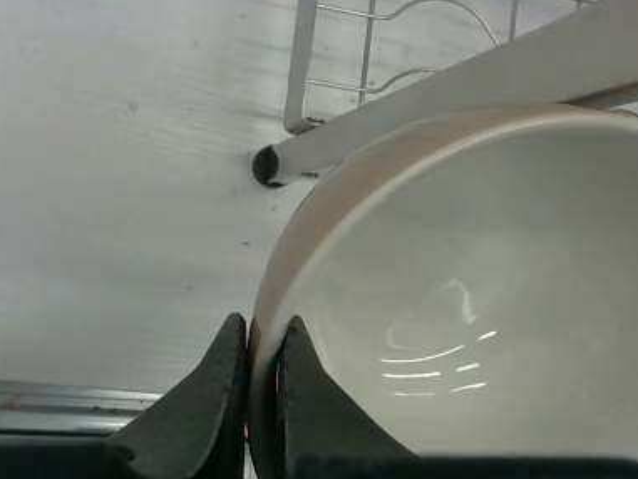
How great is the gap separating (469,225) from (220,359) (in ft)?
0.290

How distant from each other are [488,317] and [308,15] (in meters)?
0.240

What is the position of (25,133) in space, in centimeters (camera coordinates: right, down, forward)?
(-14.6, -5.3, 32.1)

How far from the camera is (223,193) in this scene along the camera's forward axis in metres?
0.352

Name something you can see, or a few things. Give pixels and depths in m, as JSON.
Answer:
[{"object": "beige bowl", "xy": [523, 285], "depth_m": 0.181}, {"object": "dish rack", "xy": [590, 42], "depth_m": 0.137}]

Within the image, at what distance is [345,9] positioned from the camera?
1.226 ft

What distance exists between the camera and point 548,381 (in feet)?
0.602

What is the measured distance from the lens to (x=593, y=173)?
15.5 centimetres

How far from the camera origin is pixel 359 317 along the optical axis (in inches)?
7.05

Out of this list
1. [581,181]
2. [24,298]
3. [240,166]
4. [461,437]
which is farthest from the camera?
[240,166]

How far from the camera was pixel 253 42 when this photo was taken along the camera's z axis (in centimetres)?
35.8

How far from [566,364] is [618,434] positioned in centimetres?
2.2

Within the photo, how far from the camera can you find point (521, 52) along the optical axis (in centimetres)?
15.6

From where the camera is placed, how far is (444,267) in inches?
7.08

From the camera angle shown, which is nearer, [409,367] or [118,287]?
[409,367]

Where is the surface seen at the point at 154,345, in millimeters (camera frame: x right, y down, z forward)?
(-87, 56, 341)

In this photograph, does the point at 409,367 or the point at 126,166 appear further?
the point at 126,166

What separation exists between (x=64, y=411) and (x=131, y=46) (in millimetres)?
191
